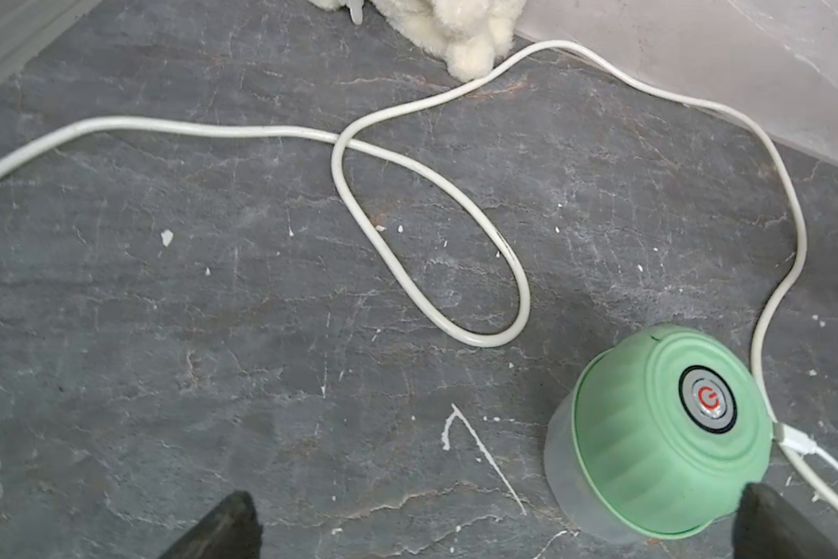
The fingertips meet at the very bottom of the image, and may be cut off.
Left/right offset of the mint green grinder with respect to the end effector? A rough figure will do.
right 7 centimeters
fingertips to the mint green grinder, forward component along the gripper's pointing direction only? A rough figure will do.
about 11 centimeters
